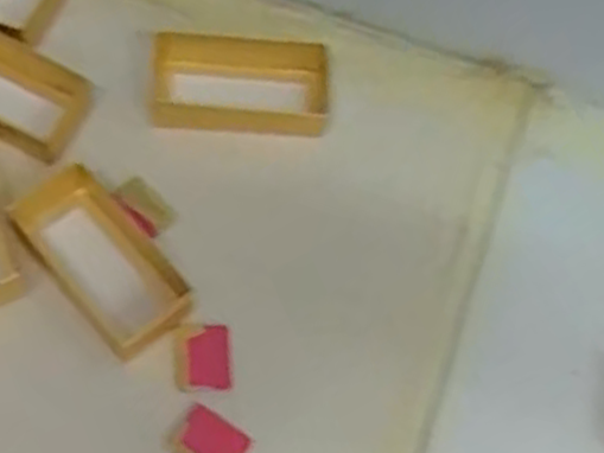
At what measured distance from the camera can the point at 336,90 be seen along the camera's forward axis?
632 millimetres

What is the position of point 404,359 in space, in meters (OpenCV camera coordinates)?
(0.062, 0.082, 0.560)

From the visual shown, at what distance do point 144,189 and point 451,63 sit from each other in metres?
0.24

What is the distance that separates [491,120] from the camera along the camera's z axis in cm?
64.9

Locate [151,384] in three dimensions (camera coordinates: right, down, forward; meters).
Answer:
(-0.089, 0.094, 0.530)

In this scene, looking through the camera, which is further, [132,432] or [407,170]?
[407,170]

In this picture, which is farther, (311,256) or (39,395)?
(311,256)

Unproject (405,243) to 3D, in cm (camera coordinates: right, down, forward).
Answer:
(6.6, 1.2, 59.9)

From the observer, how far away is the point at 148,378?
53.1cm

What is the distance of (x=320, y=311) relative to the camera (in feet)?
1.89

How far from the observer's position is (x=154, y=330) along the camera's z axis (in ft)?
1.70

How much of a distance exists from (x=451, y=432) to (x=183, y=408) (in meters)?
0.16

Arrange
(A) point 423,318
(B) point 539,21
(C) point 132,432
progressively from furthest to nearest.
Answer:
(B) point 539,21
(A) point 423,318
(C) point 132,432

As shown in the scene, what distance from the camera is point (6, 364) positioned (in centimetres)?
52.6

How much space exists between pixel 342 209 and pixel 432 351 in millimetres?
112

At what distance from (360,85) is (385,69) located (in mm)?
26

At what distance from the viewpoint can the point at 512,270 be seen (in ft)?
1.93

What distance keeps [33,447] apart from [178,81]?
0.25m

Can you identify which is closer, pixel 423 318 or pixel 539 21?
pixel 423 318

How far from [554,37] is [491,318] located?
218 millimetres

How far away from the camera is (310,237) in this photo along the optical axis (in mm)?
594

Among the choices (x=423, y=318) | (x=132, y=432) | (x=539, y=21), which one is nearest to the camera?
(x=132, y=432)

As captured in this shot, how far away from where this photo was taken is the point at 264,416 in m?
0.53
